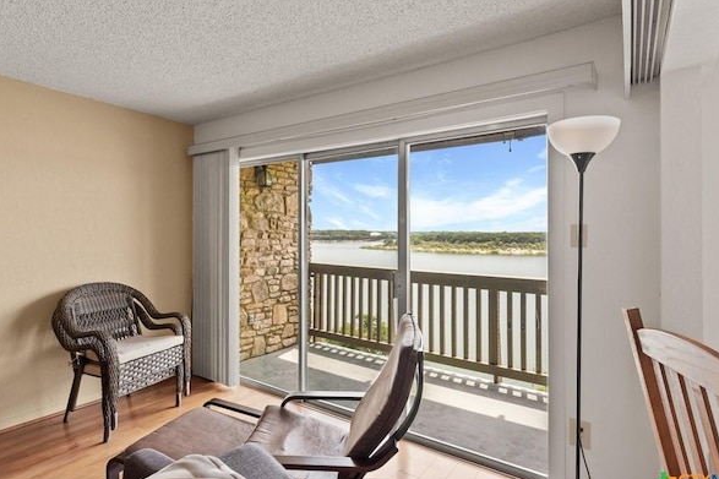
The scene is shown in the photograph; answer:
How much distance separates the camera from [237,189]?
3.50 metres

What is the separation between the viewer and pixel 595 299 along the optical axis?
188cm

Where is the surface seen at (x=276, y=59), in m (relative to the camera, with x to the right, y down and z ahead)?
(-0.50, -1.08, 2.37)

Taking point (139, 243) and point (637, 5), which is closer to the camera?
point (637, 5)

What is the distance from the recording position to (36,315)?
9.35ft

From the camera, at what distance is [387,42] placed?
6.98 feet

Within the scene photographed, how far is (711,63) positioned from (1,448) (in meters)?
4.26

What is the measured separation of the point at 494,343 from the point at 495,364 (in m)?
0.14

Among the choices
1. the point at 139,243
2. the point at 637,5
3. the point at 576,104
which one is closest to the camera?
the point at 637,5

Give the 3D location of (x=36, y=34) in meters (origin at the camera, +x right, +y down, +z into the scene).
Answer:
(-1.69, -1.07, 2.09)

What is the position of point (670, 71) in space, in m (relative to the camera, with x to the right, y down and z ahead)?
(1.28, -0.69, 1.59)

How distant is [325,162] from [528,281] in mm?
1724

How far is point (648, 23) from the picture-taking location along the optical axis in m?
1.32

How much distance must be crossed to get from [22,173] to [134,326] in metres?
1.35

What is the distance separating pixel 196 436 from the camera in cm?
175

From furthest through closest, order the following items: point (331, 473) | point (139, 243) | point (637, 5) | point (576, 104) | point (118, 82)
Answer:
point (139, 243) > point (118, 82) > point (576, 104) > point (331, 473) > point (637, 5)

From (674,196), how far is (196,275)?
3582mm

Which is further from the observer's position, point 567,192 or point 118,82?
point 118,82

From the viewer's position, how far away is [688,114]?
1554mm

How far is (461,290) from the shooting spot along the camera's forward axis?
9.19ft

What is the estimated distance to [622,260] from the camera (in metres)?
1.82

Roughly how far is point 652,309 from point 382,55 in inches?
75.8

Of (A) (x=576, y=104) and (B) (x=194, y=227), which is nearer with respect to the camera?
(A) (x=576, y=104)
